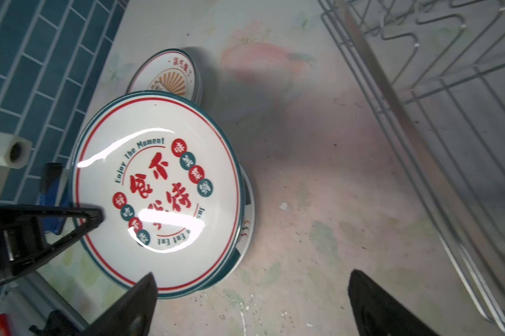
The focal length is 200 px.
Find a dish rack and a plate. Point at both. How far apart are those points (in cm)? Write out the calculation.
Dish rack: pixel (430, 47), depth: about 25.2 cm
Plate: pixel (156, 170), depth: about 20.7 cm
Difference in the image plane: about 36.3 cm
Depth difference = 25.2 - 20.7 = 4.5 cm
Total distance = sqrt(difference in the image plane^2 + depth difference^2) = sqrt(36.3^2 + 4.5^2) = 36.6 cm
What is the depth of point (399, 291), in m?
0.216
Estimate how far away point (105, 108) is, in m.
0.198
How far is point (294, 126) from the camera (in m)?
0.298
